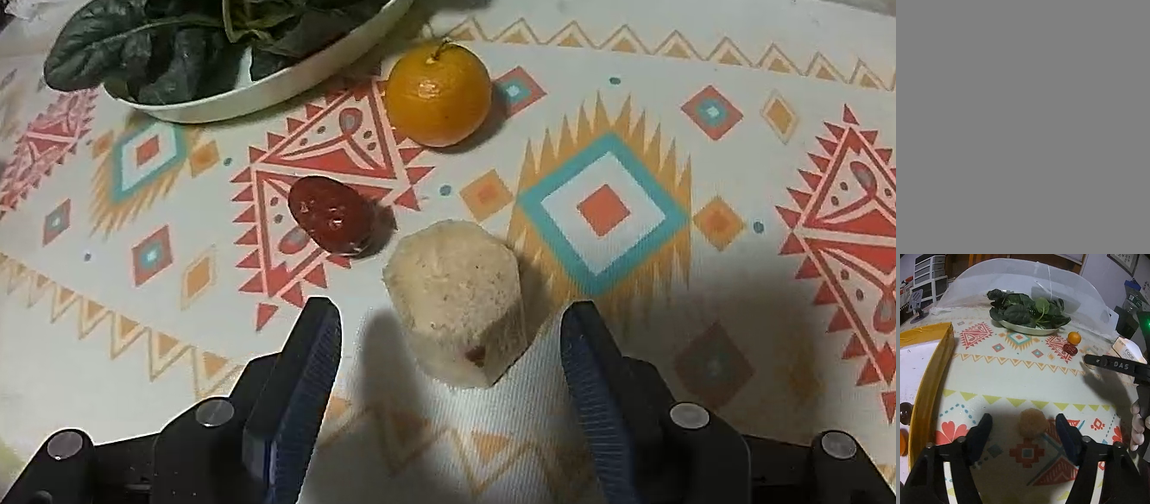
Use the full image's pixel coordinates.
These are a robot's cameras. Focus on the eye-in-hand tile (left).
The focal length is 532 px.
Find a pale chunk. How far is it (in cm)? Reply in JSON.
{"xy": [457, 317], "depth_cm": 11.5}
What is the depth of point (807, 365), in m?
0.111
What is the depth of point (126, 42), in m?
0.182
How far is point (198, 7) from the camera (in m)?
0.191
